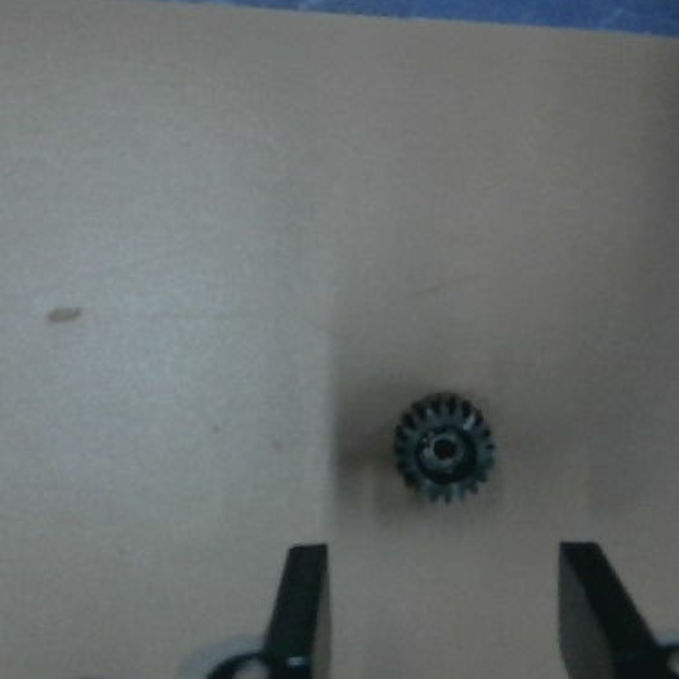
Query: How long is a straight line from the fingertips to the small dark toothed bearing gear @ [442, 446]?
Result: about 3.4 centimetres
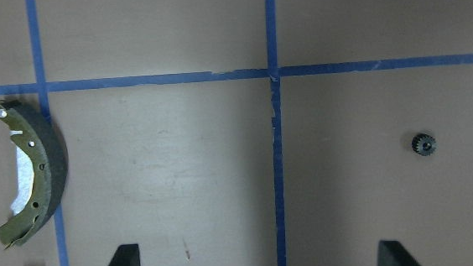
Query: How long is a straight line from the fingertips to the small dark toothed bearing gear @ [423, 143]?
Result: about 30.9 centimetres
